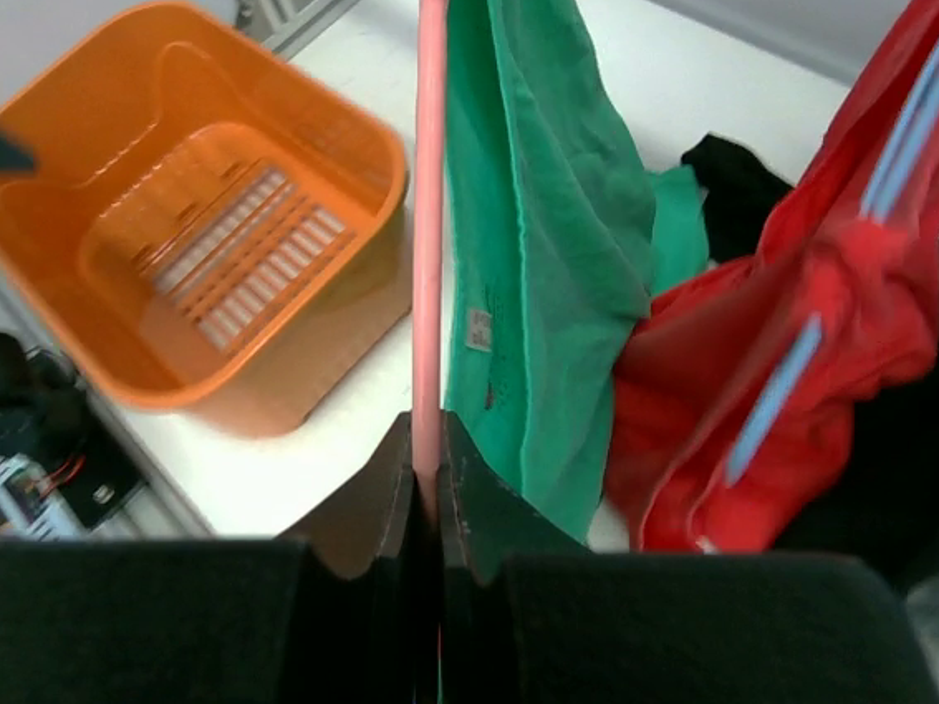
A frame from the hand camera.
Would a 0.6 metres slot accommodate the basket at <204, 231> widthwise?
yep
Next: overall length of the basket at <204, 231>. (Unit: m) Number only.
0.391
What is the depth value of the basket at <204, 231> (m)? Number only.
0.669
What is the depth value of the black garment at <891, 509> (m)? Number only.
0.355
